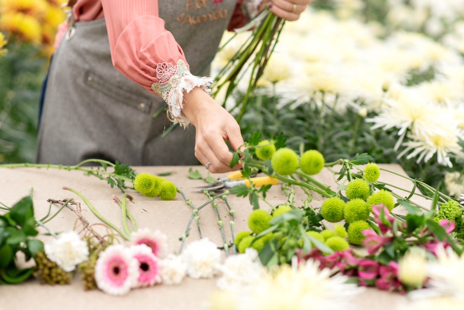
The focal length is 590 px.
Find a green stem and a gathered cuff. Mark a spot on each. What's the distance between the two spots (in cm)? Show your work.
Green stem: at (97, 213), depth ≈ 101.8 cm
Gathered cuff: at (178, 87), depth ≈ 106.8 cm
Offset in the image plane ≈ 26.1 cm
Depth offset = 106.8 − 101.8 = 5.0 cm
Total distance = √(offset in the image plane² + depth offset²) = √(26.1² + 5.0²) = 26.6 cm
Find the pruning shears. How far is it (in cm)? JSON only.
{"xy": [239, 181], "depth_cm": 120.2}
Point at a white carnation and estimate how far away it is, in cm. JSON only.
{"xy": [67, 250], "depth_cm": 85.2}
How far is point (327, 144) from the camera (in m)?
1.520
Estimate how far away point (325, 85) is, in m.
1.475
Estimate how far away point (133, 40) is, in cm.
108.6
